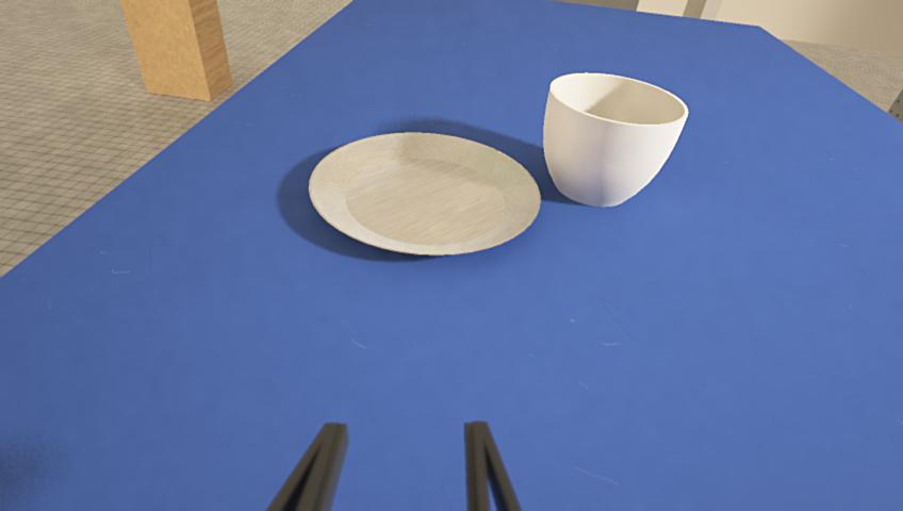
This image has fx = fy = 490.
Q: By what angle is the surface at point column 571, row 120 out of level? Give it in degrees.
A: 89
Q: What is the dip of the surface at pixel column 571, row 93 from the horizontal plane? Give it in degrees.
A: 88
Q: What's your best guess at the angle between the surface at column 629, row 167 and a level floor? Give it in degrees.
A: 82
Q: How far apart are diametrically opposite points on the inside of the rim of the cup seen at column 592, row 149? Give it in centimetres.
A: 8.0
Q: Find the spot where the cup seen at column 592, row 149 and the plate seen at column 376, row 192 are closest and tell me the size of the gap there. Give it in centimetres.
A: 1.3
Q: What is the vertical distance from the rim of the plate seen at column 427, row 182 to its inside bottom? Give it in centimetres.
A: 1.0
